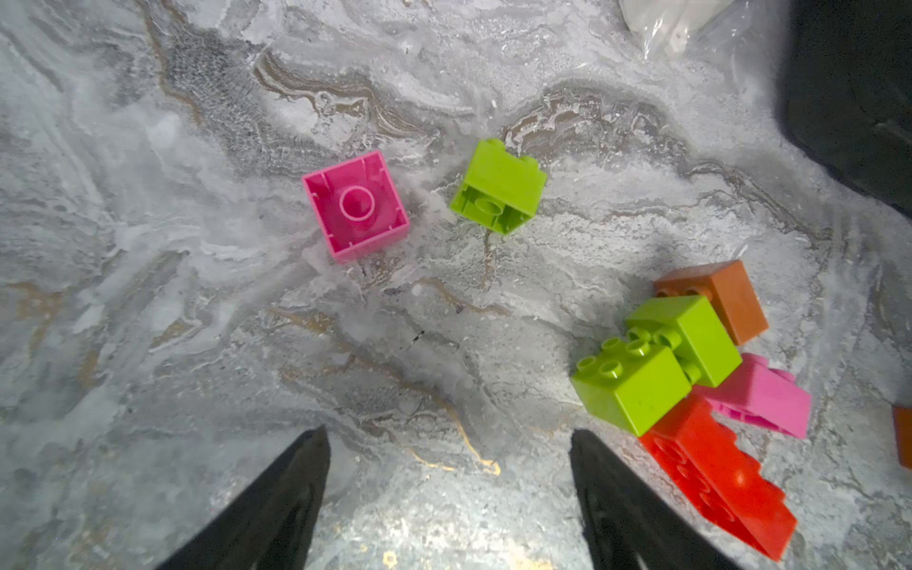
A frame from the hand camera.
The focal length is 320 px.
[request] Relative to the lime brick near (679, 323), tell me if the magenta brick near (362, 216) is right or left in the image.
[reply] left
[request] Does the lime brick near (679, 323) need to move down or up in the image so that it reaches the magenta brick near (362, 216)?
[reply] up
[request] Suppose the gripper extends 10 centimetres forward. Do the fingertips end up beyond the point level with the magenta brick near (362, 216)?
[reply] yes
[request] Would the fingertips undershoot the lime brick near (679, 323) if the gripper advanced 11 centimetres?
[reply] no
